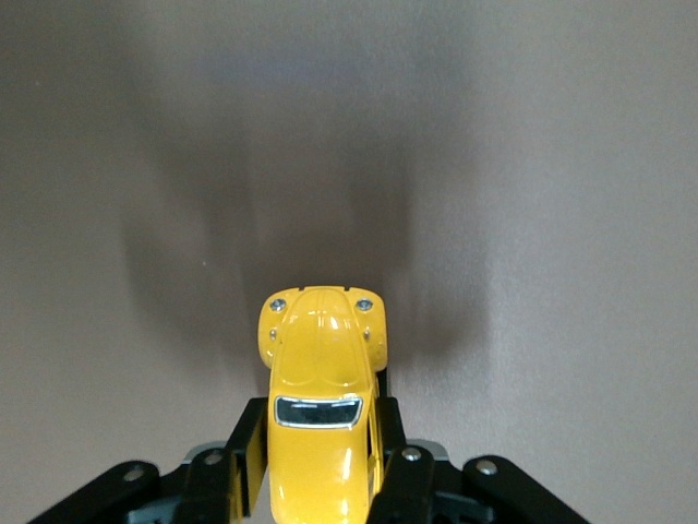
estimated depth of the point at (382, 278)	0.16 m
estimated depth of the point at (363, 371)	0.14 m
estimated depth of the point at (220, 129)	0.16 m
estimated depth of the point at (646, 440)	0.16 m
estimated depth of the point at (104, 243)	0.17 m
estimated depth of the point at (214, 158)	0.16 m
